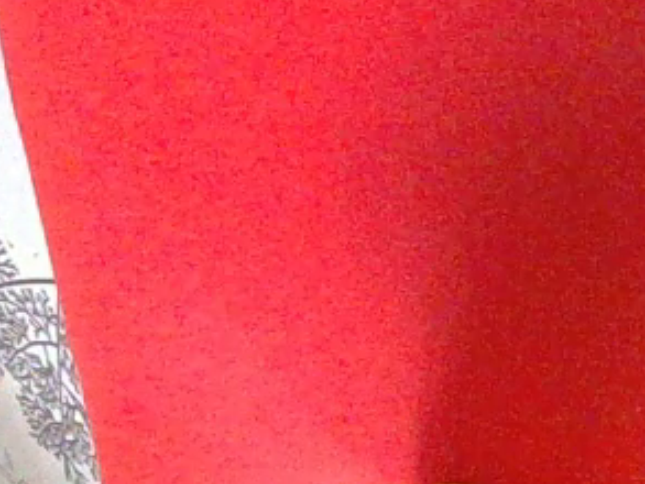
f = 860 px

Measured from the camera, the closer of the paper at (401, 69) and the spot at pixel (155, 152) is the paper at (401, 69).
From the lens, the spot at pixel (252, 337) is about 10.7 cm away.
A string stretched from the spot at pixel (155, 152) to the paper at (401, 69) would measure 4.2 cm.
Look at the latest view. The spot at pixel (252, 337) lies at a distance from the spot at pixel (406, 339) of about 2.6 cm.
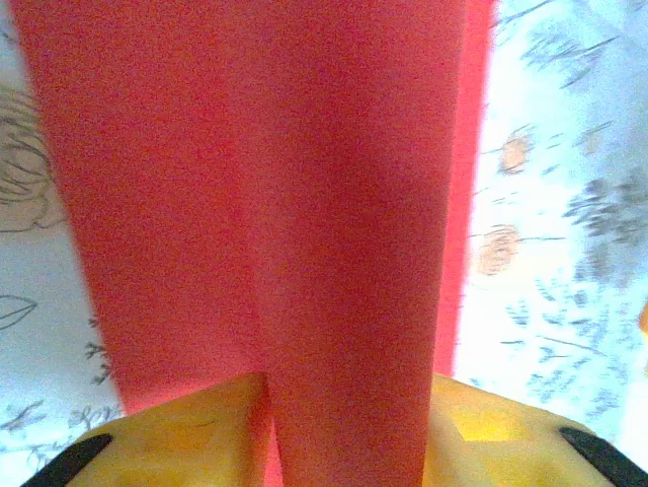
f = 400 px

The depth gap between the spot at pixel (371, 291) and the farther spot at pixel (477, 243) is 8.1 cm.
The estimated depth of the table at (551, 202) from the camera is 15.8 cm.
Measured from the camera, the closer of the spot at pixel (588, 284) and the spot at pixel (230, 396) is the spot at pixel (230, 396).
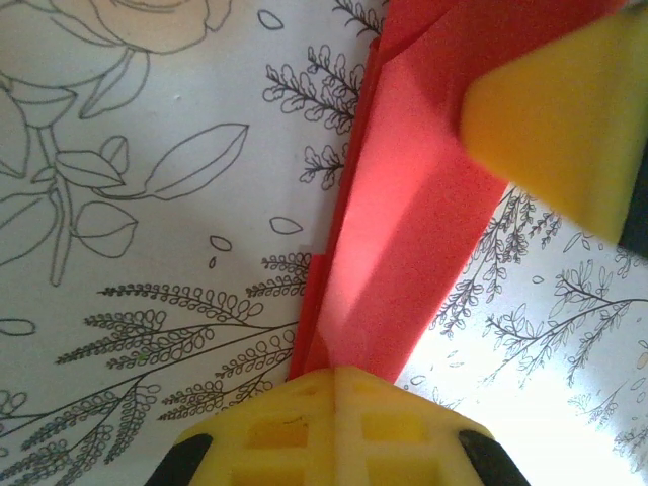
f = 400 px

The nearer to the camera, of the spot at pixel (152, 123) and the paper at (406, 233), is the spot at pixel (152, 123).
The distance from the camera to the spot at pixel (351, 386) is 8.0 cm.
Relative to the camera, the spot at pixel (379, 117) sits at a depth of 8.0 cm.
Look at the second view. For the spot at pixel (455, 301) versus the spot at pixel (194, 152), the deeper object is the spot at pixel (455, 301).
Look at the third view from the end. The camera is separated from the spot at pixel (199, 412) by 12.3 cm.
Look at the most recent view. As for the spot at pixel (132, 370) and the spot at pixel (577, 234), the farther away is the spot at pixel (577, 234).
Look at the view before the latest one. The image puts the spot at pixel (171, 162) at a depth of 8.3 cm.
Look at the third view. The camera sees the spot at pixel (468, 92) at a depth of 8.4 cm.
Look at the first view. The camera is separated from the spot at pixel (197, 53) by 9.4 cm.
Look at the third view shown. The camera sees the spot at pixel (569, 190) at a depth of 6.4 cm.
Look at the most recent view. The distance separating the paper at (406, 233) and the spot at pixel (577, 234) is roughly 7.2 cm.
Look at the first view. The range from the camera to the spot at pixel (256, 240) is 9.9 cm.
